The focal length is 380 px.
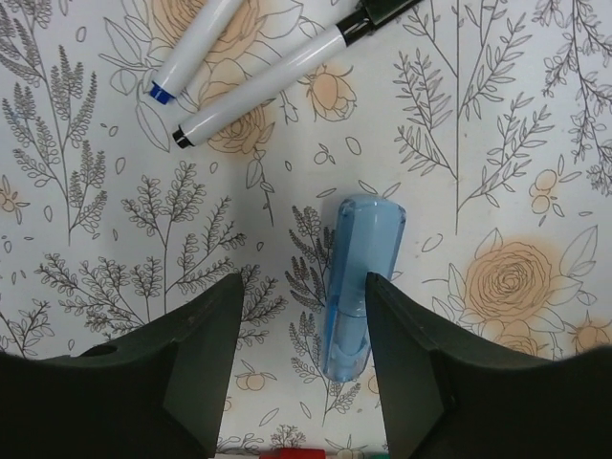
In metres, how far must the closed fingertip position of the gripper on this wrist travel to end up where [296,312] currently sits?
0.03

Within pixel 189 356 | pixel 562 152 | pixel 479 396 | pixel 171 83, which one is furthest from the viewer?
pixel 562 152

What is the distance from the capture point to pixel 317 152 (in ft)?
0.49

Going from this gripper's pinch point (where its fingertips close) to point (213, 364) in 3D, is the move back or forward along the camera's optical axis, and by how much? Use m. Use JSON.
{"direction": "back", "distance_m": 0.047}

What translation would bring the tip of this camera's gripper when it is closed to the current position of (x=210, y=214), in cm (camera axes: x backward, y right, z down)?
(-0.6, -3.8, -2.7)

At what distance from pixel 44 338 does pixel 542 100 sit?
0.776 ft

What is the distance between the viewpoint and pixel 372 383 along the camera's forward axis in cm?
18.3

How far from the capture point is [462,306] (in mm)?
174

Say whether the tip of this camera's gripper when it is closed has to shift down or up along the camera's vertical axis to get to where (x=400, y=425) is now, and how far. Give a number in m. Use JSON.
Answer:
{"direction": "down", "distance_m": 0.028}

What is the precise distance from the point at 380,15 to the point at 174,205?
0.10 m

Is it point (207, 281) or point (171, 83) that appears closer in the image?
point (171, 83)

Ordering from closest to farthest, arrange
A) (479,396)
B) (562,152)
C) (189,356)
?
(479,396)
(189,356)
(562,152)

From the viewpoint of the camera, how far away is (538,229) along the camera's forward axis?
0.17 metres

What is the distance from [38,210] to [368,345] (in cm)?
14.9

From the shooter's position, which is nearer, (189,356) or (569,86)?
(189,356)

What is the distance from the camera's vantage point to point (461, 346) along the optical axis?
7.6 cm

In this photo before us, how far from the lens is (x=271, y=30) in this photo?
0.14 meters

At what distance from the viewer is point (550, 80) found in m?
0.15

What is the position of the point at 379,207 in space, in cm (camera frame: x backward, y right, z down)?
(-14.5, 2.8, -1.0)

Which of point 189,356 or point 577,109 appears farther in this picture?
point 577,109

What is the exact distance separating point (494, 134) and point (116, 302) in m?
0.18

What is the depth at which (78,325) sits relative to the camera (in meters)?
0.17

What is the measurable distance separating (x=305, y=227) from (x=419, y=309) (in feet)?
0.23

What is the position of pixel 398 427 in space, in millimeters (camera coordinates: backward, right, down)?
(-94, 23, 49)

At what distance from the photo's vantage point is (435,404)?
66 millimetres

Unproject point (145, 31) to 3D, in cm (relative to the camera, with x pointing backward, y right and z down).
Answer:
(-13.5, -5.8, -7.4)
